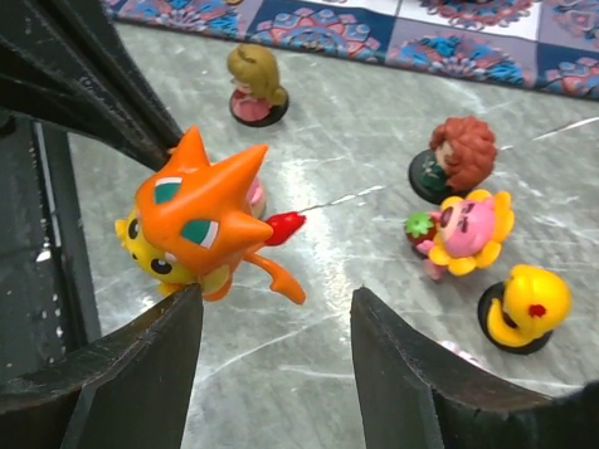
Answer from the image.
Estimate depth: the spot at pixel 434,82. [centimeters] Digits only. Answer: 39.5
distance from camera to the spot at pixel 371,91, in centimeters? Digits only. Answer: 39.3
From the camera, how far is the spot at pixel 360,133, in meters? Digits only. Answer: 0.376
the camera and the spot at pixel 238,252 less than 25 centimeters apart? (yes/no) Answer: Yes
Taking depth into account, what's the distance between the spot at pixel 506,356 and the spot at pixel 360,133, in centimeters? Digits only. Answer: 18.5
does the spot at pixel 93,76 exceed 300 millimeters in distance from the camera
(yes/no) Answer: No
